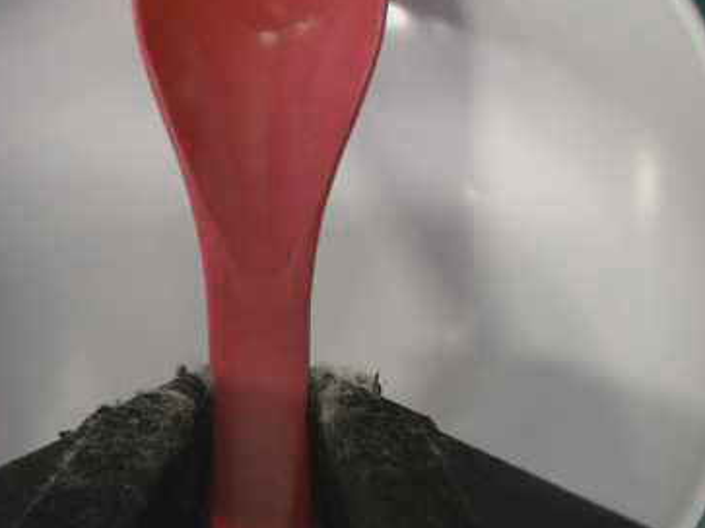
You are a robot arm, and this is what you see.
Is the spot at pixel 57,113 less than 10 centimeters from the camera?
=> No.
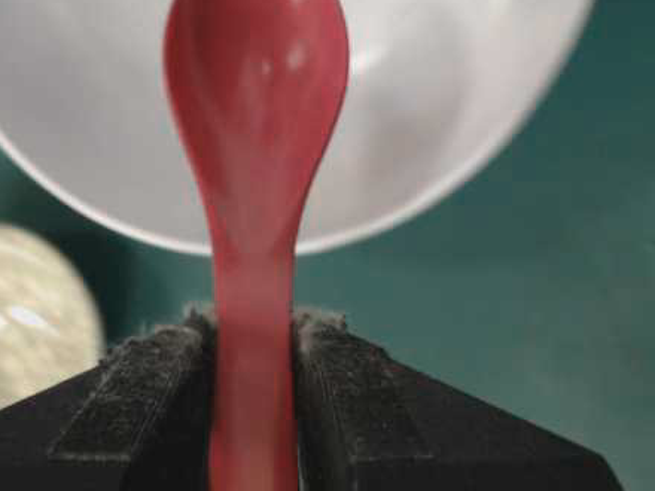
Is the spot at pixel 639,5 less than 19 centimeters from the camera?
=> No.
